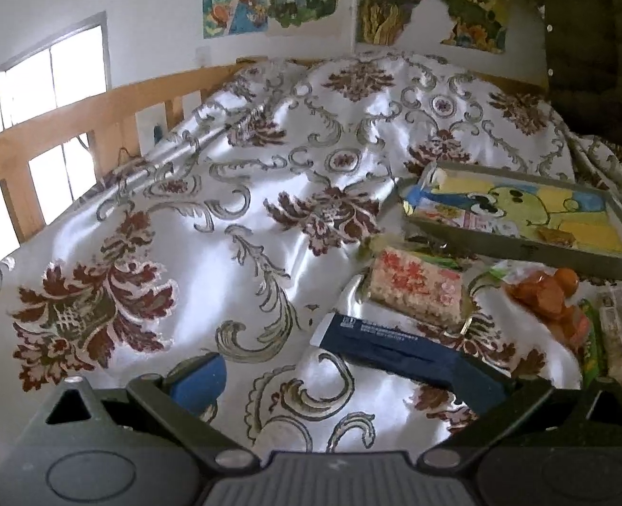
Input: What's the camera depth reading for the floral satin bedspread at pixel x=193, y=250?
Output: 313 millimeters
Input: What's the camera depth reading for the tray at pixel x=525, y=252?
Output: 385 millimeters
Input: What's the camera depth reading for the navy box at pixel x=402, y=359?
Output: 252 millimeters
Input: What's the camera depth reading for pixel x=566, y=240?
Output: 405 millimeters
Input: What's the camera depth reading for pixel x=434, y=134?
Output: 674 millimeters
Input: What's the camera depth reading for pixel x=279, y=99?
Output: 739 millimeters
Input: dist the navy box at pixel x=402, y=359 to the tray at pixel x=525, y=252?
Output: 254 millimeters
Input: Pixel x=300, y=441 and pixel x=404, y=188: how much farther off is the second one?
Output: 407 millimeters
